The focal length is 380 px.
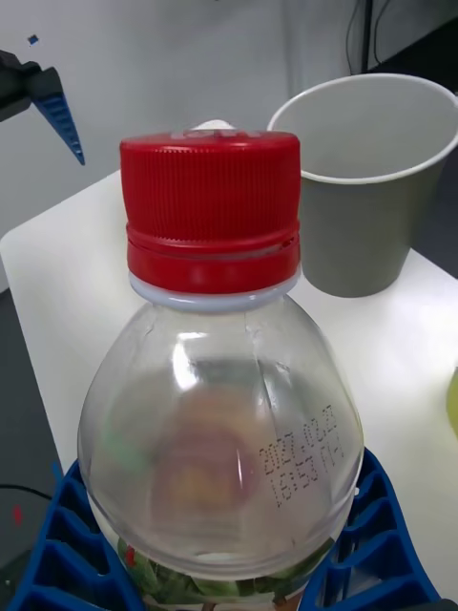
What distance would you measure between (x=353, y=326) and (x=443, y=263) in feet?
3.447

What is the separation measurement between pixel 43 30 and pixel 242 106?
1002mm

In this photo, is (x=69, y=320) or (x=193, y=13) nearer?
(x=69, y=320)

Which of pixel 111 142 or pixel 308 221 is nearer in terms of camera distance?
pixel 308 221

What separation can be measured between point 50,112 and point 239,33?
171.2 cm

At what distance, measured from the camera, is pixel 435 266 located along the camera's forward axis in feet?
1.817

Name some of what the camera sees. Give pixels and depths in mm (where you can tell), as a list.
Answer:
- gray bin [367,181]: 360 mm
- bottle [220,438]

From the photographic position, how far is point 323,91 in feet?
1.574

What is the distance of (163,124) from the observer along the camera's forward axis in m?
1.800

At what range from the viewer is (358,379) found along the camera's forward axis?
48.6 cm

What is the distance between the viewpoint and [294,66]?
2004 mm

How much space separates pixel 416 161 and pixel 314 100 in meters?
0.156

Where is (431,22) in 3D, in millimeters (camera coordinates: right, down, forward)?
(1328, -1841, 2390)

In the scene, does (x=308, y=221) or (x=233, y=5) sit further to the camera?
(x=233, y=5)

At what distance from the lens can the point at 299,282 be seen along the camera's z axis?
596 millimetres

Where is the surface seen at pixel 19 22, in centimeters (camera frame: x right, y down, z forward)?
(-70.4, -98.0, 127.2)

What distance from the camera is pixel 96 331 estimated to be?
2.063 ft

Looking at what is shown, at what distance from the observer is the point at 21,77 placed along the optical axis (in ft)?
1.279
